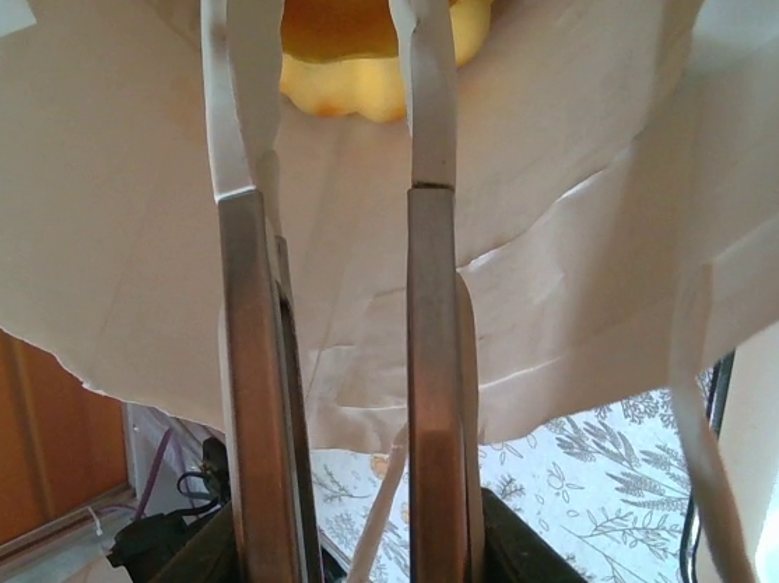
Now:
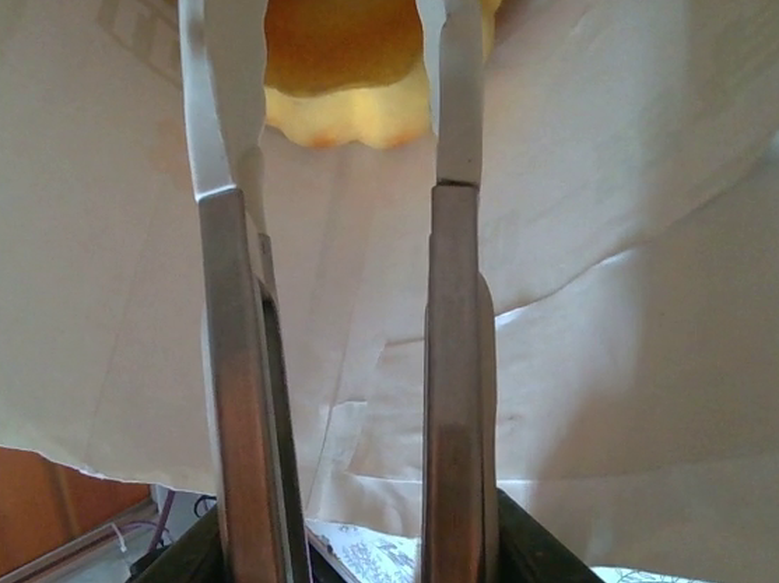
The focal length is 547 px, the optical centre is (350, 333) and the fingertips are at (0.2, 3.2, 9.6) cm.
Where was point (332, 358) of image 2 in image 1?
[323, 308]
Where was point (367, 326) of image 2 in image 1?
[357, 281]
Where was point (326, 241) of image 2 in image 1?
[322, 209]
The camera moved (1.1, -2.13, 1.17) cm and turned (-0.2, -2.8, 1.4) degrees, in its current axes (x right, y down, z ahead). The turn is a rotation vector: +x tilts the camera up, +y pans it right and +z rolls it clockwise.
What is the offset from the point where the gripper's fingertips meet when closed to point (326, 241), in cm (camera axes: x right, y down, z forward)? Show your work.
In image 1: (322, 209)
Lens distortion: small
Corrected for the turn = (322, 209) rotated by (0.2, 2.8, -1.4) degrees = (346, 208)
Disparity in y = 208 - 241 = -33 px
Pixels from centre = 208 - 333 = -125 px
Depth = (focal length * move down - pixels from centre * move ahead) / disparity = (547 * (-2.13) - (-125) * 1.17) / (-33) = (-1165.11 - (-146.25)) / (-33) = -1018.86 / (-33) = 30.9 cm
Right of the camera = (x - centre x) * depth / focal length = (326 - 350) * 30.9 / 547 = -1.4 cm
Down from the camera = (y - centre y) * depth / focal length = (241 - 333) * 30.9 / 547 = -5.2 cm
From the fingertips = (right, down, depth) - fingertips = (-1.4, -5.2, 30.9) - (0.2, 3.2, 9.6) = (-1.6, -8.4, 21.3) cm
Is that point where the fingertips would close? no
